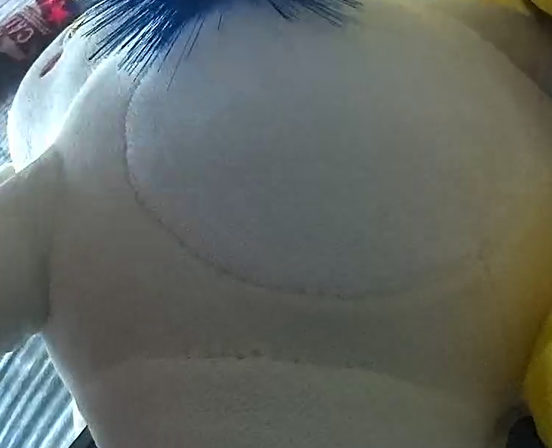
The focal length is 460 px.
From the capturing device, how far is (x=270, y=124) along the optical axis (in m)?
0.081

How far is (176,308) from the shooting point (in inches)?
3.07

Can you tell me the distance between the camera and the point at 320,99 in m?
0.081

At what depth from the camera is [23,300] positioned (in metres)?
0.081

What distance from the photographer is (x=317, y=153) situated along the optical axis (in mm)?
80

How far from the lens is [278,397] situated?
0.072 meters

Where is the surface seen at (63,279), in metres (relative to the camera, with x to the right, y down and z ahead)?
(-0.042, 0.010, 0.083)

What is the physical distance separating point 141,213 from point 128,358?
2.6cm

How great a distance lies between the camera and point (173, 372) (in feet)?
0.246

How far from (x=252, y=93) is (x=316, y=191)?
22mm

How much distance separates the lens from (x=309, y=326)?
0.076 metres

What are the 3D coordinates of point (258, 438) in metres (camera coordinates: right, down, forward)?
(-0.003, 0.035, 0.069)

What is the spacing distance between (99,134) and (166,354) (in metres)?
0.047

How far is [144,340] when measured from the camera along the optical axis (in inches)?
3.05

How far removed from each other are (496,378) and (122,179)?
0.275ft

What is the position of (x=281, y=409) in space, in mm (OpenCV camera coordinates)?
(1, 30, 71)

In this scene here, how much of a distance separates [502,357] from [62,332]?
3.48 inches
